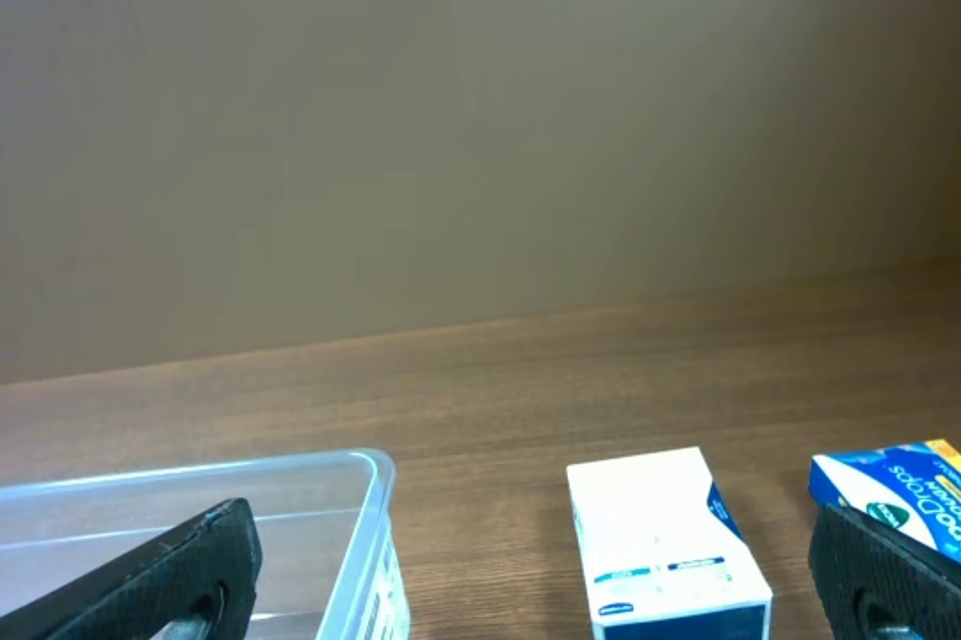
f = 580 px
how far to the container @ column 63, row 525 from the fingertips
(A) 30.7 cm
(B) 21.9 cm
(A) 30.7 cm
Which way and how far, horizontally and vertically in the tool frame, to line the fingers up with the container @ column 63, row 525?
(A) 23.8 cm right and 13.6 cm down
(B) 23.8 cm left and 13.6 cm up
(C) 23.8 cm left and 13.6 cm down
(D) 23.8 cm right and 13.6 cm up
(C) 23.8 cm left and 13.6 cm down
